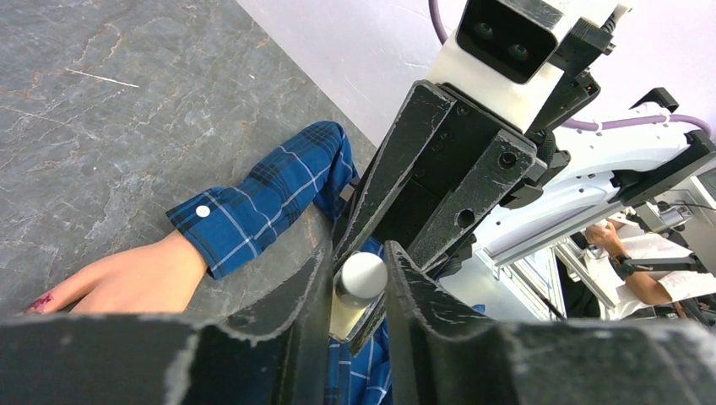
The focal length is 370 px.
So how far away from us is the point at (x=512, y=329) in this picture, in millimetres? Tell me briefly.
Roughly 34 mm from the viewpoint.
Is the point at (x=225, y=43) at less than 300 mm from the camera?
No.
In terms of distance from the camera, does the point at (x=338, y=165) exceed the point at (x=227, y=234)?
Yes.
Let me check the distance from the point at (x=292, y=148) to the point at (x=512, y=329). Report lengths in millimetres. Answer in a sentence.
My estimate is 493 mm.
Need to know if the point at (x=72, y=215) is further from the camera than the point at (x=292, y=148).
No.
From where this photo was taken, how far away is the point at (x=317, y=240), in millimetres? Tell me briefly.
Depth: 509 mm.
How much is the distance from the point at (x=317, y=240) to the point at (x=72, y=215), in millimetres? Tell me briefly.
Straight line: 273 mm.
